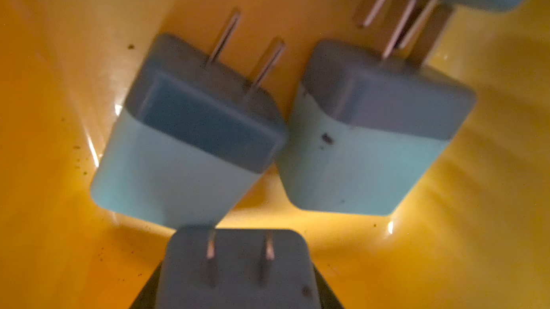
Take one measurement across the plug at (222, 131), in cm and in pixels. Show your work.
Physical span ≈ 3.8 cm
Opposite edges: (129, 91), (276, 155)
Span in the image = √((276 - 129)² + (155 - 91)²) = 160 px
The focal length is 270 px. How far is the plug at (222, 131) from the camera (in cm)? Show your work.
Depth = focal length × physical span / span in the image = 270 × 3.8 / 160 = 6.4 cm
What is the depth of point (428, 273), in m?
0.113
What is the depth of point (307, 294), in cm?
7.0
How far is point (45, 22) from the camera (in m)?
0.071
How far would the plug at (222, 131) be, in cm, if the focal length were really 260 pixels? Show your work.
Depth = focal length × physical span / span in the image = 260 × 3.8 / 160 = 6.2 cm
